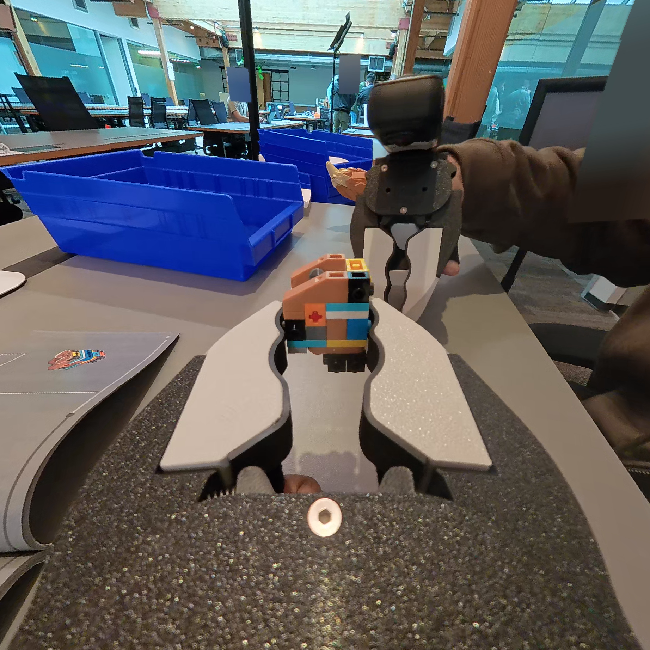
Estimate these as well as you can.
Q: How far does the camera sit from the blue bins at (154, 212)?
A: 309 mm.
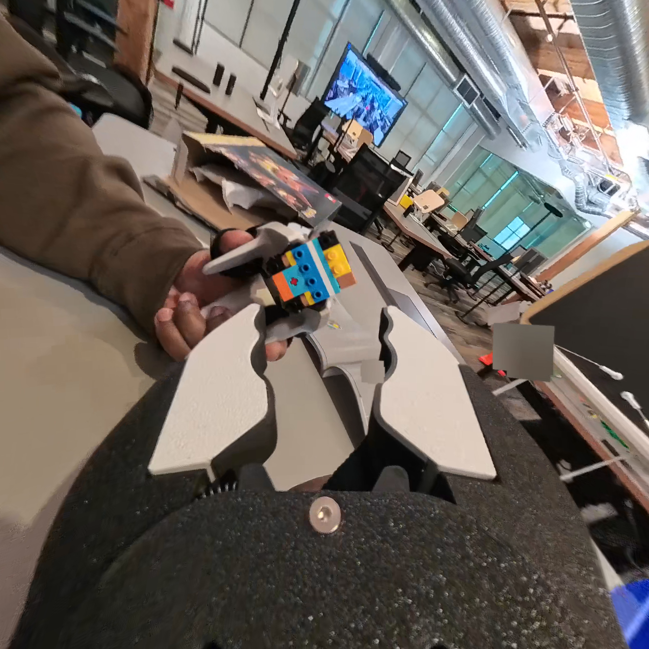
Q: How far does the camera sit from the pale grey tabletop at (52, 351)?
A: 208 mm.
